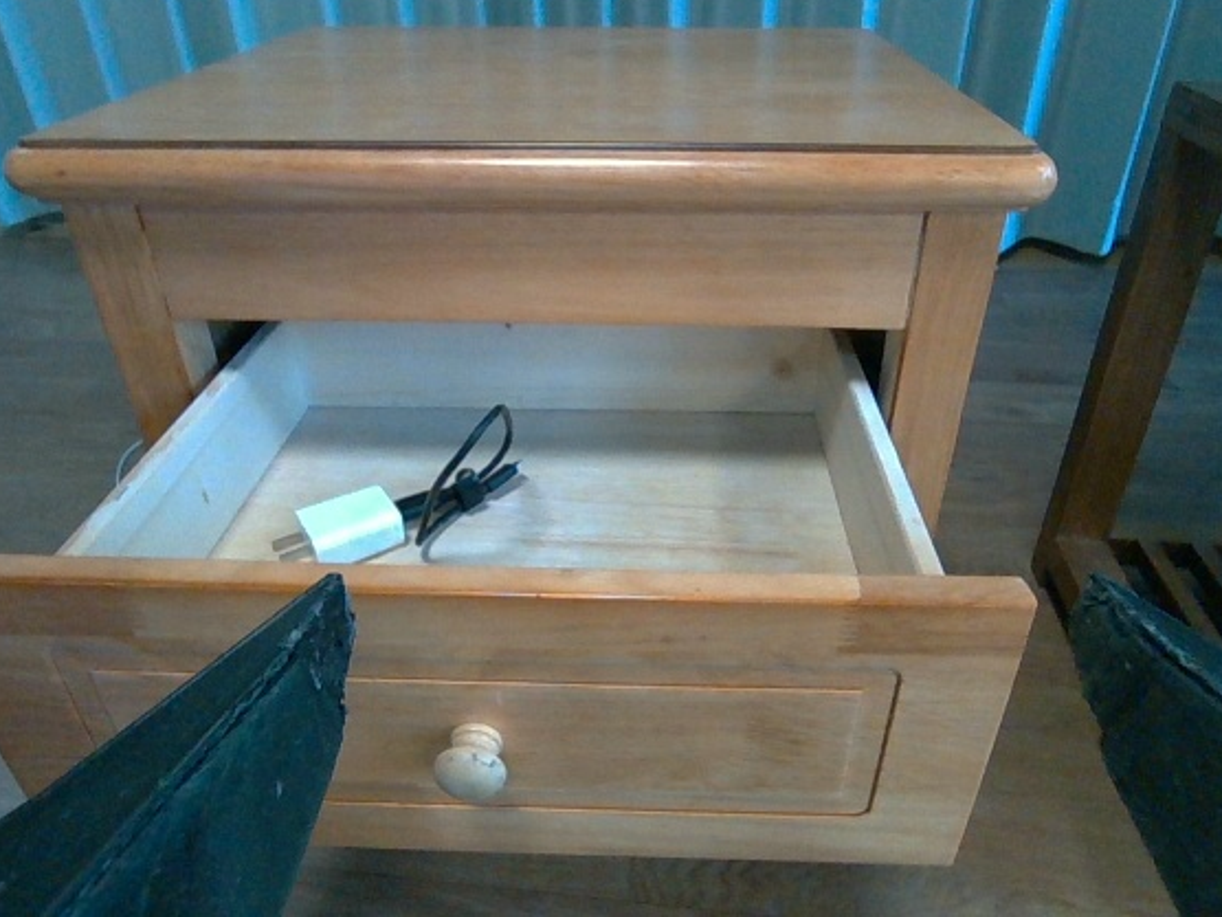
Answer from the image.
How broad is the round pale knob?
0.023 metres
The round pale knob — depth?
Its depth is about 0.297 metres.
